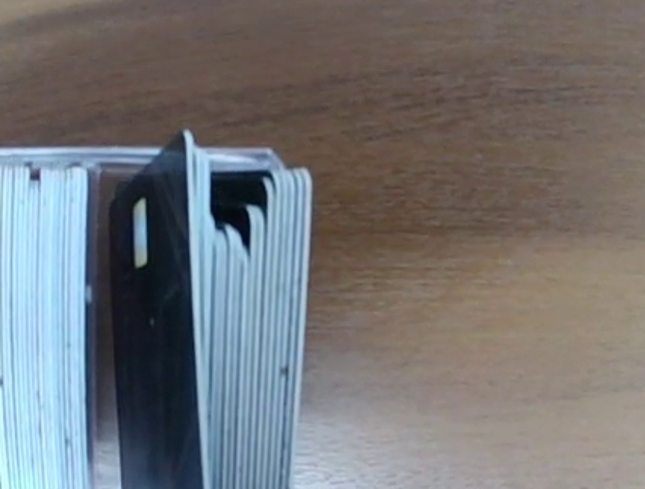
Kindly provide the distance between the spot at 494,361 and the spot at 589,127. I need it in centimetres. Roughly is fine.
It comes to 7cm.
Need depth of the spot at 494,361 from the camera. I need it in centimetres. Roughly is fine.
17cm.
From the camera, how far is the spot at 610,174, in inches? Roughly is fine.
Around 6in.
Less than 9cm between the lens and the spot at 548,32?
no
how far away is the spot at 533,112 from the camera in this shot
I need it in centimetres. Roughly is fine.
Maybe 16cm.
